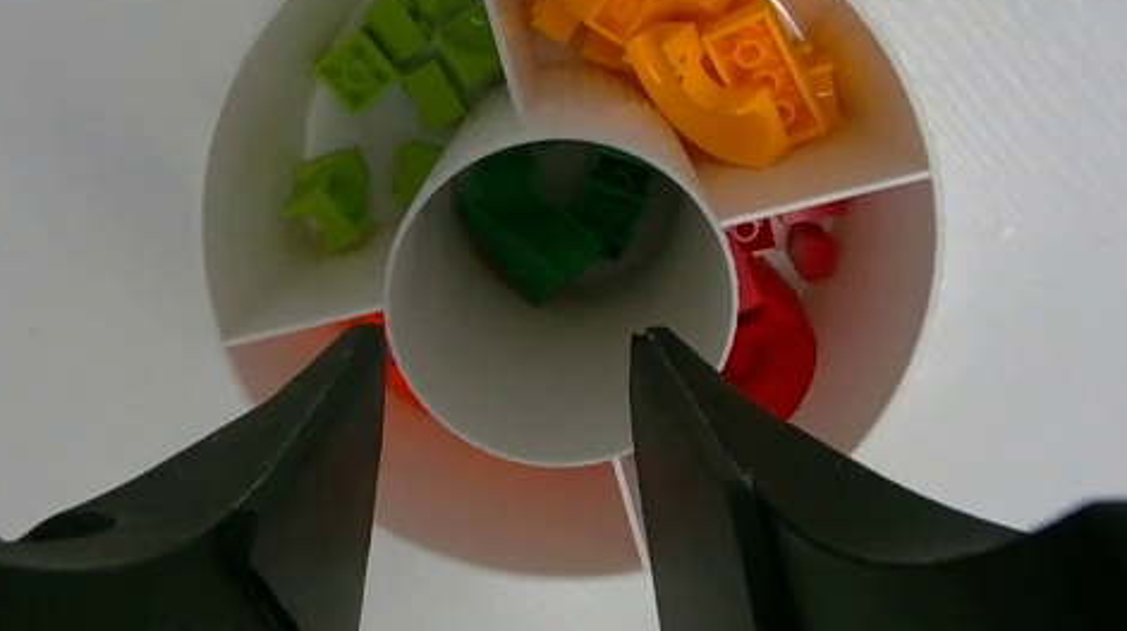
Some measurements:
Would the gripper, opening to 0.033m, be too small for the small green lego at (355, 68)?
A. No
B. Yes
A
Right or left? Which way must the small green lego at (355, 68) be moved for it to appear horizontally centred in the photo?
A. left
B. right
B
